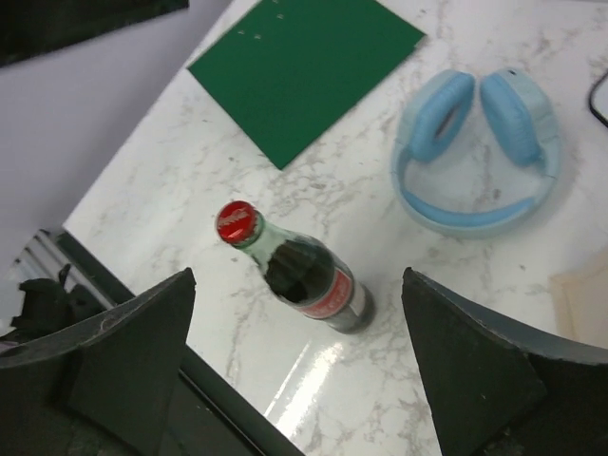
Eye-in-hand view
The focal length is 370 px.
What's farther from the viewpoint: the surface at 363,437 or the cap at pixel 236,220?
the surface at 363,437
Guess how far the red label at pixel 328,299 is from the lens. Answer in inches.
approximately 12.4 inches
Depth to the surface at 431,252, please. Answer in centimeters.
approximately 45.7 centimeters
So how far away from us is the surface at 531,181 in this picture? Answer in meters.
approximately 0.444 meters
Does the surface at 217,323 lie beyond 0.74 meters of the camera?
no
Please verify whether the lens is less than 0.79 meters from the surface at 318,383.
yes
